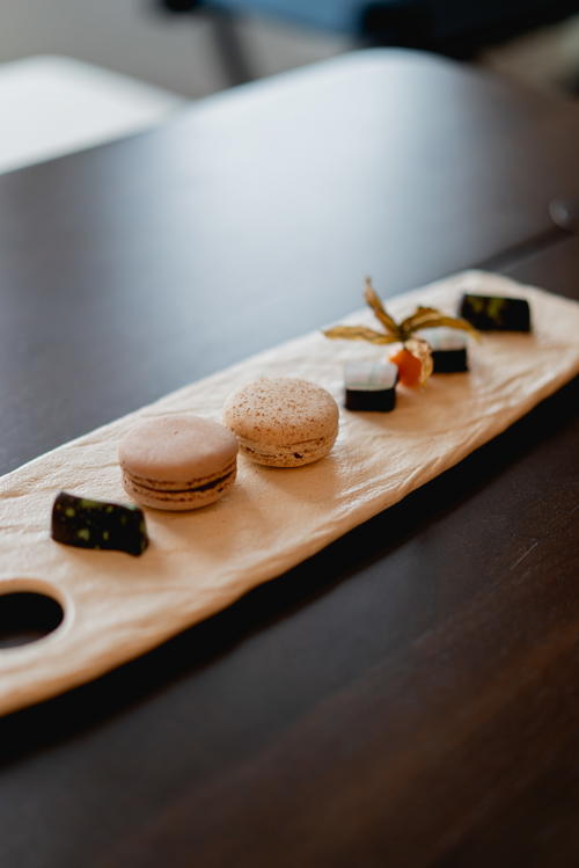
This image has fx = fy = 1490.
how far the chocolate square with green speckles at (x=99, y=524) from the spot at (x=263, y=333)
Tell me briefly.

Best guess: 190 mm.

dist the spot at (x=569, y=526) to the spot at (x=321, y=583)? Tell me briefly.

approx 95 mm

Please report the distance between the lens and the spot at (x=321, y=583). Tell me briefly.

It's roughly 508 mm from the lens.

